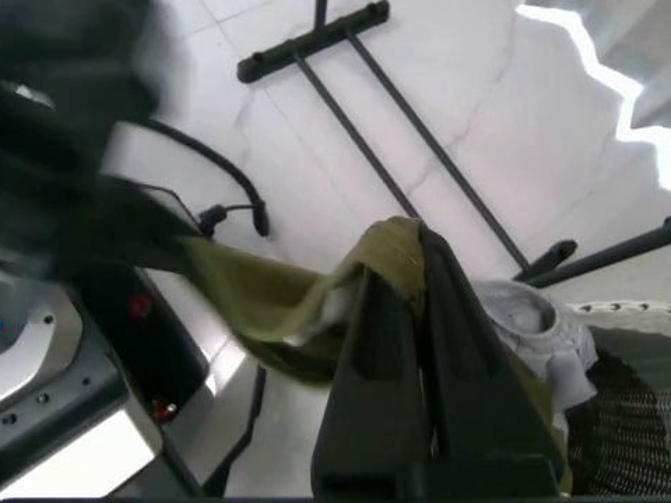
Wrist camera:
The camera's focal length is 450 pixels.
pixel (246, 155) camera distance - 964 millimetres
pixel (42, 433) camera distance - 389 millimetres
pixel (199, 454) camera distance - 587 millimetres
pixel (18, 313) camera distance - 409 millimetres
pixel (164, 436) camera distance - 395 millimetres
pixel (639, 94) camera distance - 1072 millimetres
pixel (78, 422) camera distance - 392 millimetres
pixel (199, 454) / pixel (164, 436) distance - 219 millimetres
